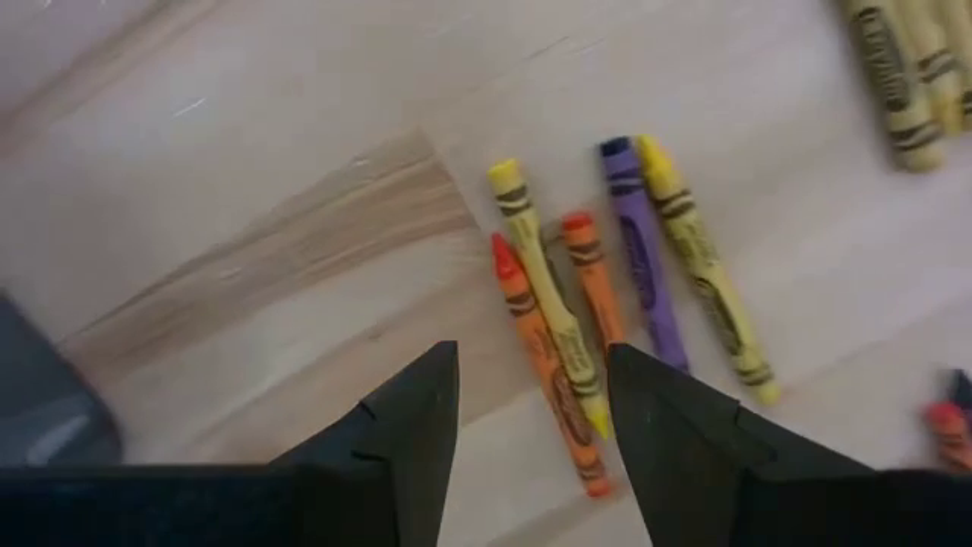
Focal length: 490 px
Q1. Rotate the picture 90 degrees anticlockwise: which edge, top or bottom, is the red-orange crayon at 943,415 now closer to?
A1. top

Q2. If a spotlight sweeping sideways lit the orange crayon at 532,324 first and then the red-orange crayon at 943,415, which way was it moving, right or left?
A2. right

